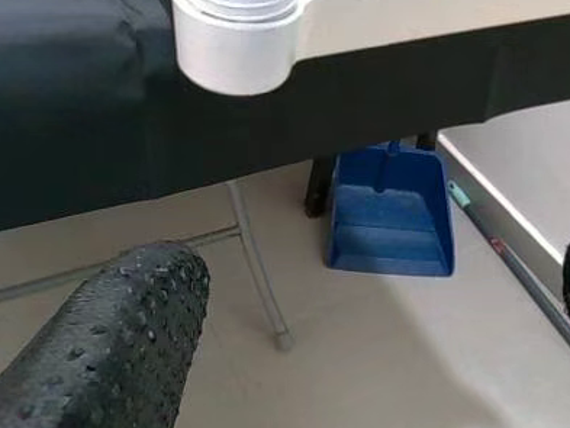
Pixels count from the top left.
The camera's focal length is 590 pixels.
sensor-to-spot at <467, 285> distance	1.02 meters.
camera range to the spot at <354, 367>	0.90 meters.
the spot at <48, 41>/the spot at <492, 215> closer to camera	The spot at <48, 41>.
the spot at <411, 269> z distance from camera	1.01 meters.
